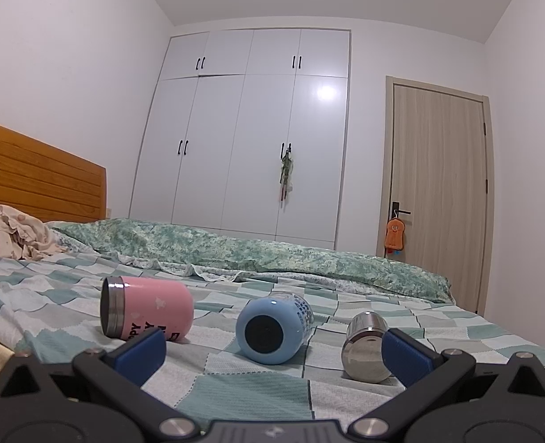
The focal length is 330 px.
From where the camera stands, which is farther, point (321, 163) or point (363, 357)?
point (321, 163)

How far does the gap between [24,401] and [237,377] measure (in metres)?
0.262

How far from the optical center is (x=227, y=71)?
273.9 centimetres

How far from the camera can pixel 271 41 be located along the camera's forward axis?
2.712m

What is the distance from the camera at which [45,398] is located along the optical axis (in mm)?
54

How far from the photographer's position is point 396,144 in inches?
95.00

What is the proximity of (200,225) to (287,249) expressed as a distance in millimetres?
1433

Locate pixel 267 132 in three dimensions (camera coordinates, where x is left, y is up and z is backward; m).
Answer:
(0.038, 0.714, -2.592)

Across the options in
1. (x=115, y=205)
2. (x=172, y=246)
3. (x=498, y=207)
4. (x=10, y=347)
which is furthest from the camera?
(x=115, y=205)

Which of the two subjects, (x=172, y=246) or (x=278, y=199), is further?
(x=278, y=199)

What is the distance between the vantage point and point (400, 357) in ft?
0.364

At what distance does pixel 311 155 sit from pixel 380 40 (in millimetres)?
1314

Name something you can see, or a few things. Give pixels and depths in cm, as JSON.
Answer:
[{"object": "blue cup", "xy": [275, 329], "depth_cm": 36.5}, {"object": "pink cup", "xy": [148, 309], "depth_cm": 37.5}, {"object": "steel cup", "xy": [364, 346], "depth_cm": 33.1}]

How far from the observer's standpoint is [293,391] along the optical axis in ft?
0.852

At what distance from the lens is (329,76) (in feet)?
8.446

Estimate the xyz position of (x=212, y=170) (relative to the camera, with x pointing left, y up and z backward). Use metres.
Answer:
(0.484, 0.414, -2.632)

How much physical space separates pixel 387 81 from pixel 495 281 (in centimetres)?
181.7

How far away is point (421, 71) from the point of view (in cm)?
245.4
